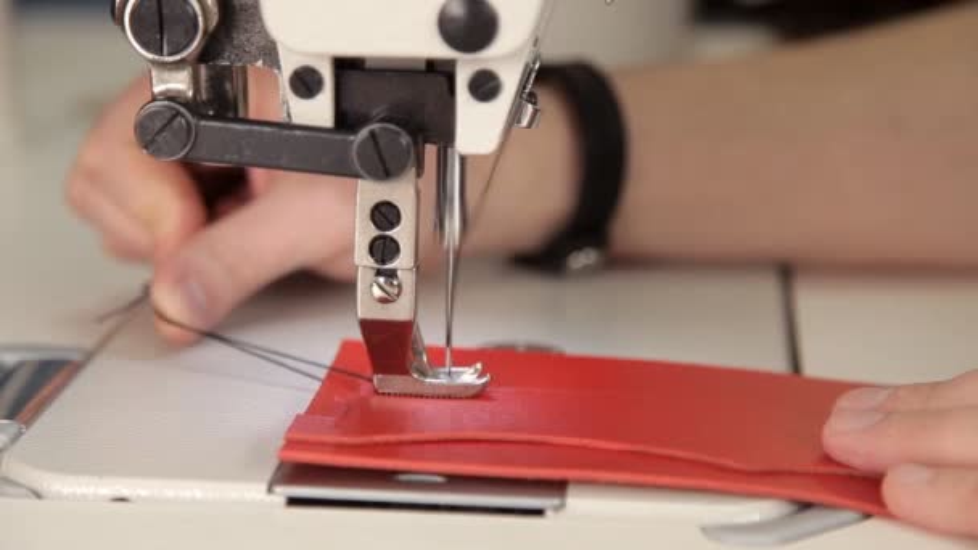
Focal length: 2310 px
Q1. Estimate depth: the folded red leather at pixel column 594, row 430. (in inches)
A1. 20.1 inches

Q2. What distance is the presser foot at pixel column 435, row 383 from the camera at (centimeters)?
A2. 53.0 centimeters

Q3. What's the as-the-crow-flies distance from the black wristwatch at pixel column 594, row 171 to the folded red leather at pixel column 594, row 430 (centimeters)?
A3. 18.3 centimeters

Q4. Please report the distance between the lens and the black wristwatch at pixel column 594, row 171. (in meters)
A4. 0.681 meters

